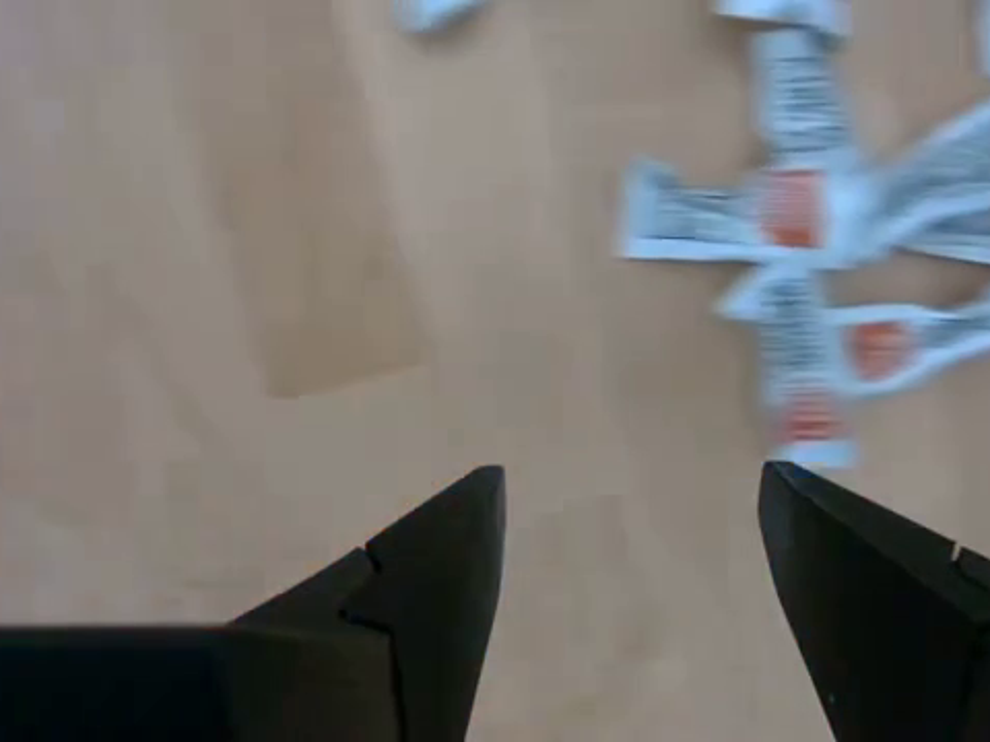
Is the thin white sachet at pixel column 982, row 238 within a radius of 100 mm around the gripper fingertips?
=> no
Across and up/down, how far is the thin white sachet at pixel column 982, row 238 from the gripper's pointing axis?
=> 105 mm right, then 26 mm up
